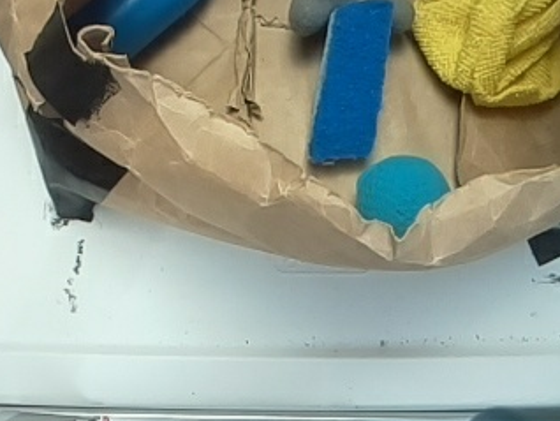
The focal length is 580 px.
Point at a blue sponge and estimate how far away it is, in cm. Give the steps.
Location: (358, 43)
Edges: (340, 158), (363, 1)
Apparent size = sqrt((363 - 340)^2 + (158 - 1)^2) = 159 px
True size ≈ 6.7 cm
Distance = focal length * true size / apparent size = 580 * 6.7 / 159 = 24.4 cm
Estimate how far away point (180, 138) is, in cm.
16.2
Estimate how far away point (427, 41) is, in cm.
26.7
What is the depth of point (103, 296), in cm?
28.3
